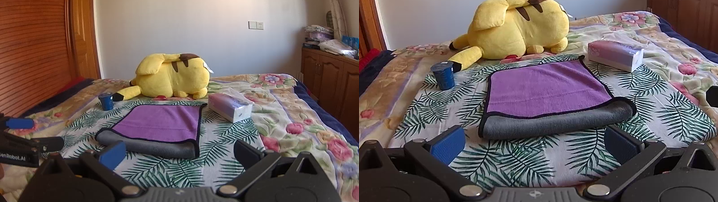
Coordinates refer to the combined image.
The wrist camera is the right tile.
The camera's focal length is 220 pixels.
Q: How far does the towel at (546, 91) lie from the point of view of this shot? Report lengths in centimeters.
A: 52.3 cm
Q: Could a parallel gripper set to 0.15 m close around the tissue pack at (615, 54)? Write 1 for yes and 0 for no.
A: 1
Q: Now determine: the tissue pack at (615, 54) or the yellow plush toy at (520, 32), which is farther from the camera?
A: the yellow plush toy
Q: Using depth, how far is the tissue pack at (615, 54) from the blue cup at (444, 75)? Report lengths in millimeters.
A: 486 mm
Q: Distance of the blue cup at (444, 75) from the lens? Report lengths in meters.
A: 0.559 m
